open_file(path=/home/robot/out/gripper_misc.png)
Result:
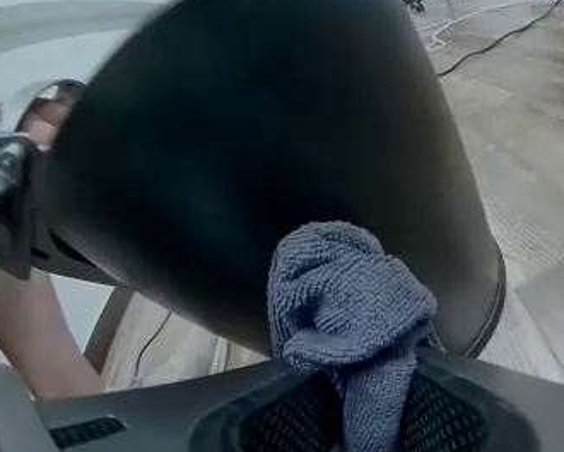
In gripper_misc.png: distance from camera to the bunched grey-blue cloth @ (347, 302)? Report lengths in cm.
8.4 cm
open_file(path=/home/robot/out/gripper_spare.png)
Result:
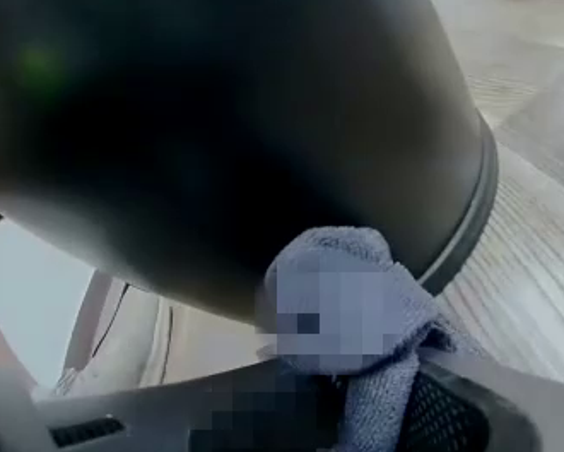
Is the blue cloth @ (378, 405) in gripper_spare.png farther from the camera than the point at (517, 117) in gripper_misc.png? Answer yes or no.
no
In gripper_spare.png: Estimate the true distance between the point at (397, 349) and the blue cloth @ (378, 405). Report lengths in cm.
2.1 cm
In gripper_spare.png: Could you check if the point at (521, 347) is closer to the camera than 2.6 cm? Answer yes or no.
no
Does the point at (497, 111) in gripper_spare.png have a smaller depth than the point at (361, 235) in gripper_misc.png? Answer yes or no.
no
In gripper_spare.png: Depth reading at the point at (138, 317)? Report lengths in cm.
33.0 cm
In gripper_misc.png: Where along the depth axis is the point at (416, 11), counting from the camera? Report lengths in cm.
152.7 cm
